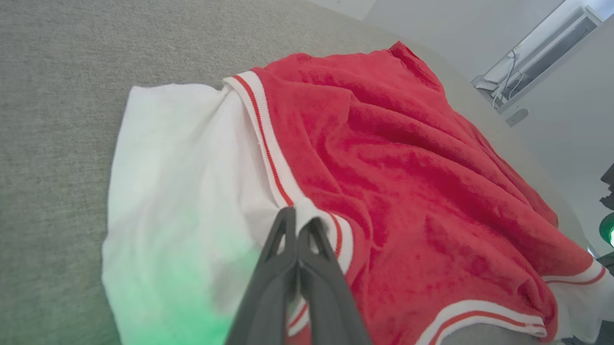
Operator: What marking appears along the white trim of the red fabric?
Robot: A thin red stripe runs along the white trim.
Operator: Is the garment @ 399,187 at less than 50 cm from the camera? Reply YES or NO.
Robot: YES
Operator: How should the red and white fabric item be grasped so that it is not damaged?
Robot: Pinch it gently without tugging.
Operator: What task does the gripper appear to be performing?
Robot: The gripper appears to be manipulating a piece of clothing, possibly to fold or straighten it.
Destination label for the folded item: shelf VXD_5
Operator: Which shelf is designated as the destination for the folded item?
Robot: The folded item should go to shelf VXD_5.
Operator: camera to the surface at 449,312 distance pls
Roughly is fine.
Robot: Approximately 17 cm
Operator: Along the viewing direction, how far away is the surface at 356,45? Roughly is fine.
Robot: Approximately 31 cm
